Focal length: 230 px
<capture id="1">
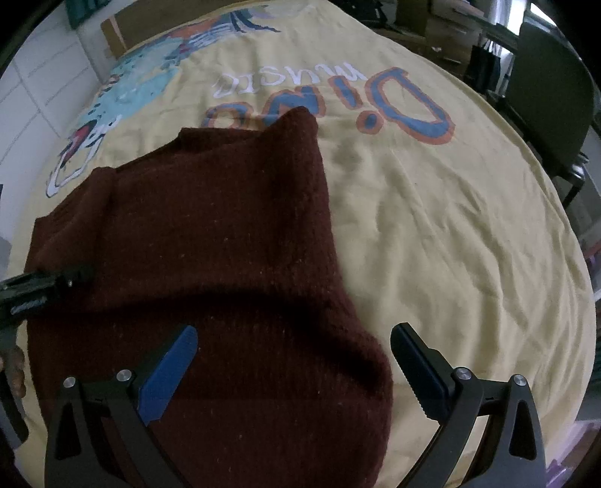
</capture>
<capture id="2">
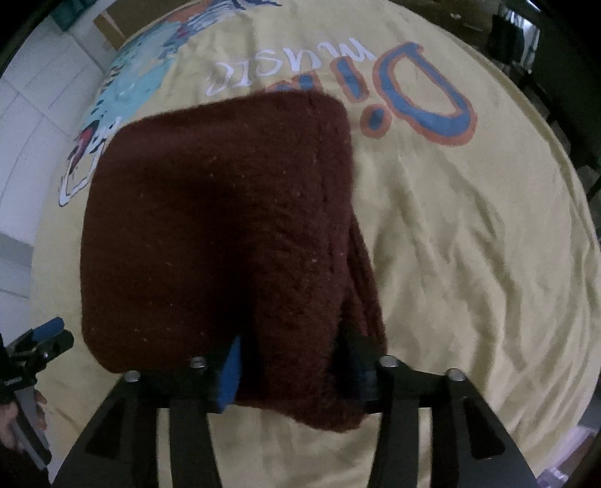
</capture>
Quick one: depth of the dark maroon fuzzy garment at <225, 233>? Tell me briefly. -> The depth is 124 millimetres.
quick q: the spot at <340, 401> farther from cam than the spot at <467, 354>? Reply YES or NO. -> NO
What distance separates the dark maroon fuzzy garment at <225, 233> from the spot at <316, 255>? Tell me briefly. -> I get 52 millimetres.
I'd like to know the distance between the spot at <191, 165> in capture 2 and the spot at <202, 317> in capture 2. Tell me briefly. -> I'd say 93 millimetres.
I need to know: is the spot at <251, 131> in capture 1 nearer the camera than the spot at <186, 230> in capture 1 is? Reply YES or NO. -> NO
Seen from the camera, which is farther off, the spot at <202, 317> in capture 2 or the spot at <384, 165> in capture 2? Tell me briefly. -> The spot at <384, 165> in capture 2 lies farther out.
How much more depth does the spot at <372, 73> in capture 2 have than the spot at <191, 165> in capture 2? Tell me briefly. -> The spot at <372, 73> in capture 2 is farther by 93 millimetres.
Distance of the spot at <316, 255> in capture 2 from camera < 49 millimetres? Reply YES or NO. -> NO
